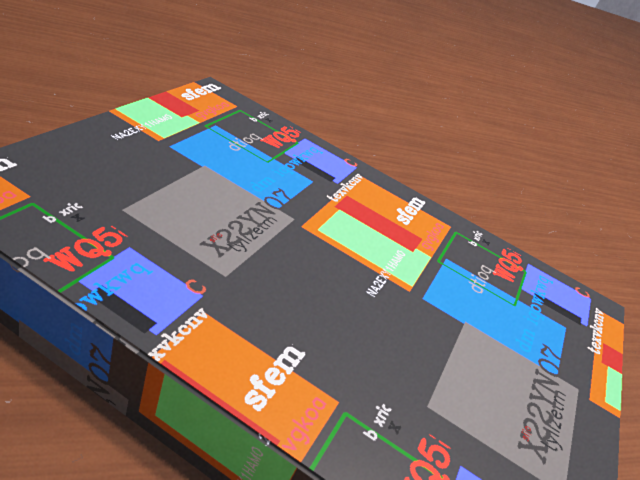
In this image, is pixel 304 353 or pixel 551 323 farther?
pixel 551 323

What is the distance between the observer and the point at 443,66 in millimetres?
469

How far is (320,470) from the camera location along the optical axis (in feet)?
0.396

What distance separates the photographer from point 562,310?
0.197m

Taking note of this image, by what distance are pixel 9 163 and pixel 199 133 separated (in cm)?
6.8

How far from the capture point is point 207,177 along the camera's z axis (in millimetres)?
191

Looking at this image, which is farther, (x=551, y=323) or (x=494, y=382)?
(x=551, y=323)

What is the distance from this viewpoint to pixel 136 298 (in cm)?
14.1

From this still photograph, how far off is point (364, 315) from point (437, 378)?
0.027 meters

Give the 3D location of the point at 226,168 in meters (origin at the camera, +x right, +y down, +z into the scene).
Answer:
(-0.034, -0.026, 0.199)

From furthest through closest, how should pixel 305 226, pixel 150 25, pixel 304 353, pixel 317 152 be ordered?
pixel 150 25 → pixel 317 152 → pixel 305 226 → pixel 304 353

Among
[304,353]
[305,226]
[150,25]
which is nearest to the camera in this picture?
[304,353]

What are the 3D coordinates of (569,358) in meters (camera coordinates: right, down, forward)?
(0.080, 0.038, 0.177)

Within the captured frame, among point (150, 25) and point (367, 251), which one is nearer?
point (367, 251)

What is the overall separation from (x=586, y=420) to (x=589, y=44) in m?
0.738

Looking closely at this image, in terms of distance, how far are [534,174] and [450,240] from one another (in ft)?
0.570

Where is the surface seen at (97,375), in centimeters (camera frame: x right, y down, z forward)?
(-5.8, 3.5, 14.3)

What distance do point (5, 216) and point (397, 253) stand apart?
0.394ft

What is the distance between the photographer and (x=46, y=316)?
0.141 m

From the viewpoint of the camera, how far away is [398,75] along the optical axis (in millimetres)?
416

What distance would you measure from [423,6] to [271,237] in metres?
0.528

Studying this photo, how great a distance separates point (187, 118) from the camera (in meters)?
0.217

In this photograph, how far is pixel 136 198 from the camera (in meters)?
0.171
